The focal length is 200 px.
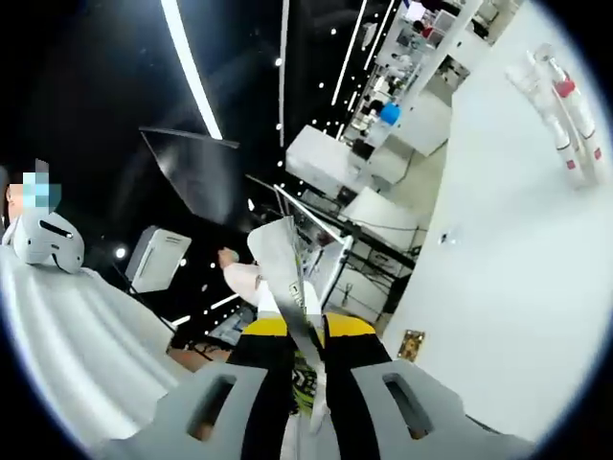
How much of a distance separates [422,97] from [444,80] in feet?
3.36

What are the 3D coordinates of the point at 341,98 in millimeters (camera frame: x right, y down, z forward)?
(1016, -3898, 5252)

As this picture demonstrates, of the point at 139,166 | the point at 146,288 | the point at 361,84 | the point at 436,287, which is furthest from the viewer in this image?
the point at 361,84

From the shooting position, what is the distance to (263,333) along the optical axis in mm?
83

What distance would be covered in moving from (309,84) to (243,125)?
2.00 meters

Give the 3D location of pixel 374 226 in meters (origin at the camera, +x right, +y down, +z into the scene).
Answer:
(0.640, 0.007, 1.903)

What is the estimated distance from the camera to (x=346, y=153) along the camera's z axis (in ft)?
15.12

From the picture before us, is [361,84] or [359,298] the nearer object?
[359,298]

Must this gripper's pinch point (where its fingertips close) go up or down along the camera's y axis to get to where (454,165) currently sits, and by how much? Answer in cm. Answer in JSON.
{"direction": "up", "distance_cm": 24.3}

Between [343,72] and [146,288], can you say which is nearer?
[146,288]

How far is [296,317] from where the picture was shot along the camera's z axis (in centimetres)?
8.4

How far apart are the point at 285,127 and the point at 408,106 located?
2748 mm

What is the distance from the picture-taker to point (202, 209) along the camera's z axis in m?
0.82

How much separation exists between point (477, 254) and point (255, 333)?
380 mm

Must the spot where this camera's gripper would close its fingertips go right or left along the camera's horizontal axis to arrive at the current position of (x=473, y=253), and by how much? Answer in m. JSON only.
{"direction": "right", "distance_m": 0.297}

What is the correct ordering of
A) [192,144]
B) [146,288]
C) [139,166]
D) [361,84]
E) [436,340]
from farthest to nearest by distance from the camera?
[361,84] → [146,288] → [139,166] → [192,144] → [436,340]

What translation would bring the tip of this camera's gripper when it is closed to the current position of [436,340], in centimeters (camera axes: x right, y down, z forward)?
(21.0, 14.3, 12.8)

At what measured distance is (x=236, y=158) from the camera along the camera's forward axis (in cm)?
44.5

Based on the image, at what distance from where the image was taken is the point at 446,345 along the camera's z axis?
0.23 metres

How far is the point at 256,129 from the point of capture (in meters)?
3.21

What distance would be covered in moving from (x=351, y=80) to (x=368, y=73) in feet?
1.93

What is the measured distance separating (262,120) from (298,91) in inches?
44.09

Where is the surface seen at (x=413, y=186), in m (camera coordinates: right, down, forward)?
(1.608, -0.604, 2.767)

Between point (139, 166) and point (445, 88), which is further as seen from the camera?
point (445, 88)

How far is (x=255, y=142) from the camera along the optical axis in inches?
136.50

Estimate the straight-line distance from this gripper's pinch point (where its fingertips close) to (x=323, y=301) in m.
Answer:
0.38

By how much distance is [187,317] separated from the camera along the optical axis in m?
3.86
